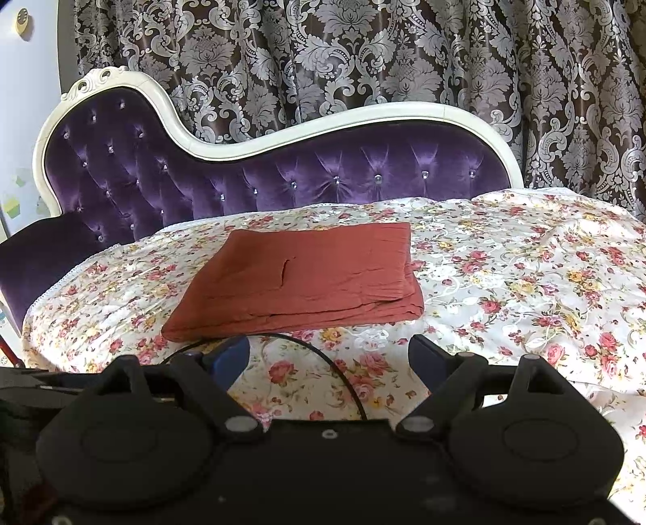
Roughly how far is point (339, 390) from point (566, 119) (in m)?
0.734

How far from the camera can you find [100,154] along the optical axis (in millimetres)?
621

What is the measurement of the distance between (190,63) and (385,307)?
0.772m

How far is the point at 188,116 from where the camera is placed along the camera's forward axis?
2.245 feet

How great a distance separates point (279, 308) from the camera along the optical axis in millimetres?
321

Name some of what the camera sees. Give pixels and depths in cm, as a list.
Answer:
- pants [298, 278]: 36.4 cm
- purple tufted headboard [282, 173]: 65.1 cm
- bedspread [524, 275]: 31.8 cm

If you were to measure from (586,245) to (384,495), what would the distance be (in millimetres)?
499

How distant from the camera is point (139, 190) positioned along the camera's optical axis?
0.697m

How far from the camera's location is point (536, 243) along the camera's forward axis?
37.4cm

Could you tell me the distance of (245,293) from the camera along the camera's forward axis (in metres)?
0.351

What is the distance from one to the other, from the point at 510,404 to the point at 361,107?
65.0cm

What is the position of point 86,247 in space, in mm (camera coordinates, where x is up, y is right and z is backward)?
(53, -706, -654)

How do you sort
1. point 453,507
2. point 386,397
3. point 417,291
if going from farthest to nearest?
point 417,291 > point 386,397 > point 453,507

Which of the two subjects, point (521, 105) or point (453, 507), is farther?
point (521, 105)

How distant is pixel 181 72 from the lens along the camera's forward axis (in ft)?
2.003

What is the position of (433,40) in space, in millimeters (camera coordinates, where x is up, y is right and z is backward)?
(481, 218, -481)

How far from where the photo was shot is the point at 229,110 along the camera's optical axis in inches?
27.73

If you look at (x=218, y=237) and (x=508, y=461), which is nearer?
(x=508, y=461)
